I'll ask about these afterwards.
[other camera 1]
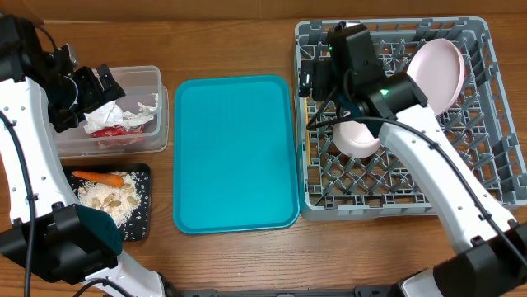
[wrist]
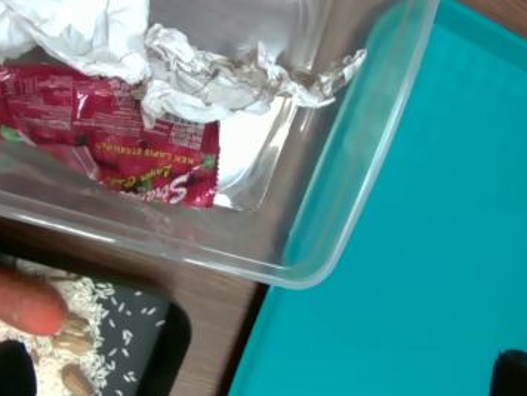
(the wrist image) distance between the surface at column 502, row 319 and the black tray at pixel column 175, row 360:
272mm
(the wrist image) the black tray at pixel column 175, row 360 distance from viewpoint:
320mm
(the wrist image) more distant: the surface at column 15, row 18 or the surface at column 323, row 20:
the surface at column 323, row 20
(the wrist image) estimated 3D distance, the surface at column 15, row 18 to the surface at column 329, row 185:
205mm
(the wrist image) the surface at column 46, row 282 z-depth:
292mm
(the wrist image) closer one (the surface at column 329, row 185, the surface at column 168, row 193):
the surface at column 168, row 193
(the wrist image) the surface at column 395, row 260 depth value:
363mm
